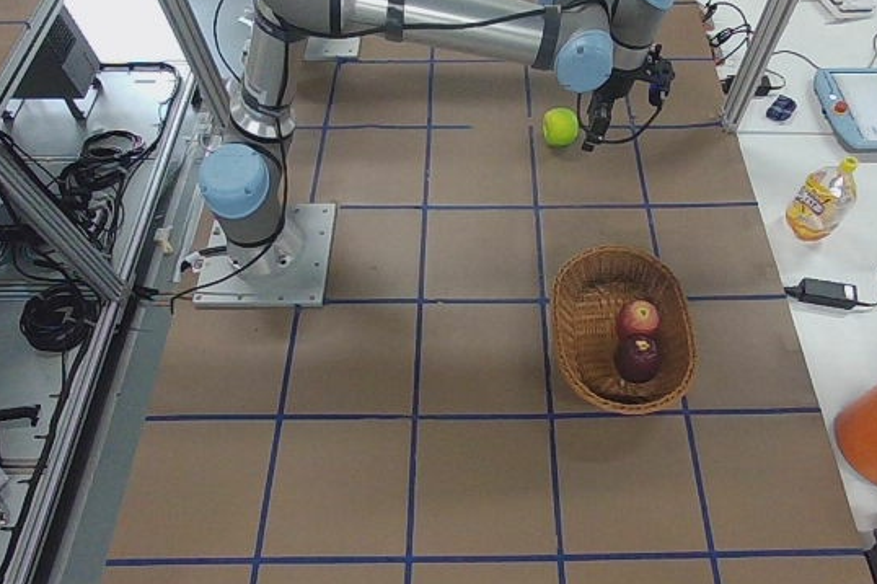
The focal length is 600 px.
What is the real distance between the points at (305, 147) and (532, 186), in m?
0.531
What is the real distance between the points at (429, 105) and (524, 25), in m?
0.722
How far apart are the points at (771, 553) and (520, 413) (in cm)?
45.1
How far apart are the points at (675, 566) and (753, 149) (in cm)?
104.6
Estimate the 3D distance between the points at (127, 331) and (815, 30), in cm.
235.4
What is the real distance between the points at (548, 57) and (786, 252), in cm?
81.3
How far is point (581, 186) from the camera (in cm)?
132.4
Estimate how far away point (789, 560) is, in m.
0.937
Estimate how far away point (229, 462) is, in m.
1.023
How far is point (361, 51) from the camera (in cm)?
154.5
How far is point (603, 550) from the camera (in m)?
0.949
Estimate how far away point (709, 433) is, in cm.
104.0
